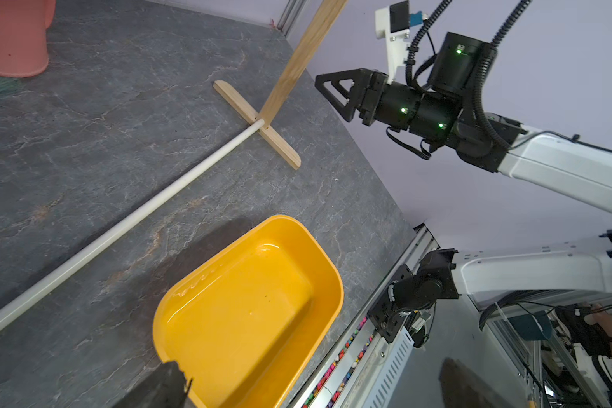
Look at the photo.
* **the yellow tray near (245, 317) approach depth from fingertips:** 20.8 cm
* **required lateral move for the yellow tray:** left
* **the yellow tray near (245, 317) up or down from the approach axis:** down
